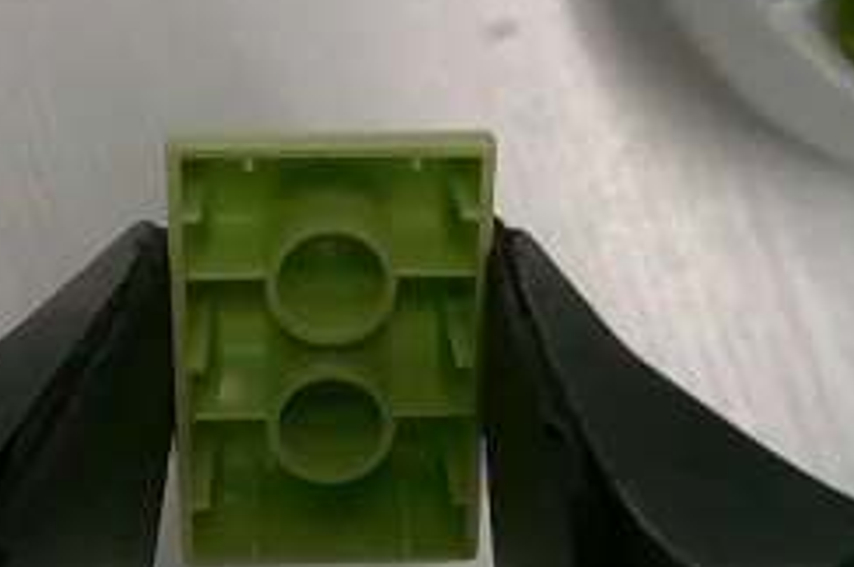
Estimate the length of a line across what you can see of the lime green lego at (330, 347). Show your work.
True span ≈ 4.4 cm
Edge pixels: (330, 138), (330, 561)
Span in pixels = 561 − 138 = 423 px
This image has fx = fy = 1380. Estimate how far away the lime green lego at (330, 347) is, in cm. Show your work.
Depth = focal length × true span ÷ span in pixels = 1380 × 4.4 ÷ 423 = 14.4 cm
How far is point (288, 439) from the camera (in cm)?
13.7
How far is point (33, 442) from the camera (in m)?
0.089
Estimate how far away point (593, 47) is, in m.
0.316
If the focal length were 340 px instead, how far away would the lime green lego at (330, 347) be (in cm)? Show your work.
Depth = focal length × true span ÷ span in pixels = 340 × 4.4 ÷ 423 = 3.5 cm
